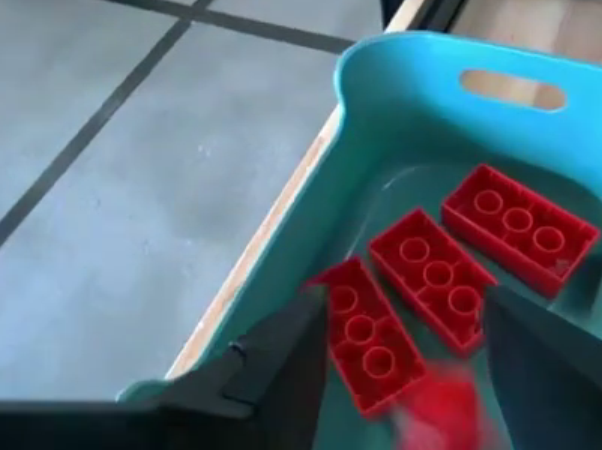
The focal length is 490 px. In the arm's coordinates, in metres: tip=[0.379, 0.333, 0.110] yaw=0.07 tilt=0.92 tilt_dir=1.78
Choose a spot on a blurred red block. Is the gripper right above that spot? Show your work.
Blurred red block: at (434, 423)
Spot straight below the gripper: (441, 404)
Offset right in the picture ~ -0.004 m
Offset up in the picture ~ -0.008 m
Picture right, in the arm's axes = (cos(yaw), sin(yaw)) = (cos(0.07), sin(0.07)) = (0.998, 0.070)
Picture up, in the arm's axes = (-sin(yaw), cos(yaw)) = (-0.070, 0.998)
Move = offset right * picture right + offset up * picture up = -0.004 * (0.998, 0.070) + (-0.008) * (-0.070, 0.998) = (-0.003, -0.008) m
New position = tip + move = (0.379, 0.333) + (-0.003, -0.008) = (0.376, 0.325) m
Length of the move = sqrt((-0.003)**2 + (-0.008)**2) = 0.009 m
Lined up (within 0.02 m)? 0.009 < 0.02, so yes
